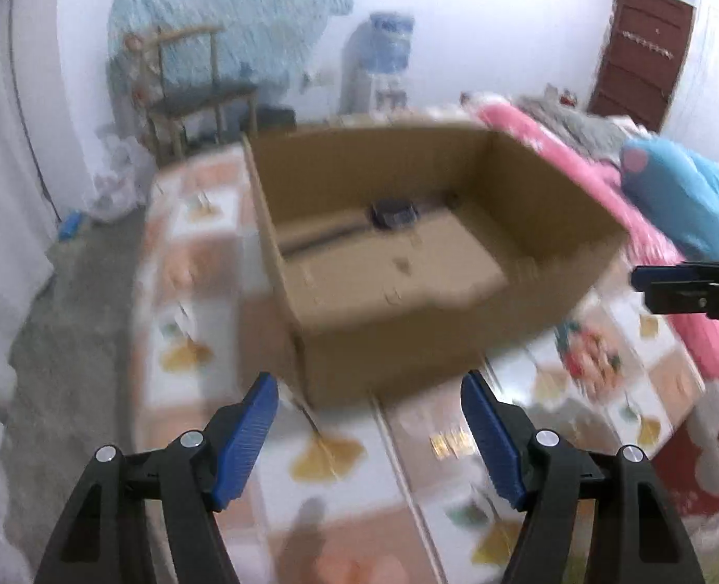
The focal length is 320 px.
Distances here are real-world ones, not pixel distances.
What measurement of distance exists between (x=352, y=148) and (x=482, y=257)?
0.18 meters

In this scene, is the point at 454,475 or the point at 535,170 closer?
the point at 454,475

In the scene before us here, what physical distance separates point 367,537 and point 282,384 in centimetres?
12.6

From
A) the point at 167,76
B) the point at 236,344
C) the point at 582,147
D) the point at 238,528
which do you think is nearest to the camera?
the point at 238,528

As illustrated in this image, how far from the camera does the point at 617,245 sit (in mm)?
205

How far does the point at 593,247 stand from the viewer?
0.824ft

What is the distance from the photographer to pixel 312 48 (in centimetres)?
135.6

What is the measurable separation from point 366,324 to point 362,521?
13.5 cm

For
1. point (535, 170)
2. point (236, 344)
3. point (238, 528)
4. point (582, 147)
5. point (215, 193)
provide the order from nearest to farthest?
point (238, 528) < point (236, 344) < point (535, 170) < point (215, 193) < point (582, 147)

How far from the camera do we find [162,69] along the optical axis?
106.0 cm

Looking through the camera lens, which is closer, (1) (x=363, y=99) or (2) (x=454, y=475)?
(2) (x=454, y=475)

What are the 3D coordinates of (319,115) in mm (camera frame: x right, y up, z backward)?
(-247, 1055, -1704)

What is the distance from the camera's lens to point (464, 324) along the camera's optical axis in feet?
0.59

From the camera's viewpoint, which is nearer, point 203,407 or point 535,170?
point 203,407

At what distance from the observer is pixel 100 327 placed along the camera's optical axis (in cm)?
72.6

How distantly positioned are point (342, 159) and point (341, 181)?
2.6cm

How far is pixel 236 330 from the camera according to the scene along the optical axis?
254 mm

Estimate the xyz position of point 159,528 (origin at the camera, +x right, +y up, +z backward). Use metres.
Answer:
(-0.138, -0.159, -0.140)

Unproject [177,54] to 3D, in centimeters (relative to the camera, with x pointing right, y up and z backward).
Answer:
(-94.7, 121.4, -109.9)

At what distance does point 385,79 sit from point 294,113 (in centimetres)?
52.6

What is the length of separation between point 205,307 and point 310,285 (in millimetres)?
99

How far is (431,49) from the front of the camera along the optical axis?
4.794 ft

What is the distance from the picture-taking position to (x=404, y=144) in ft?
1.04
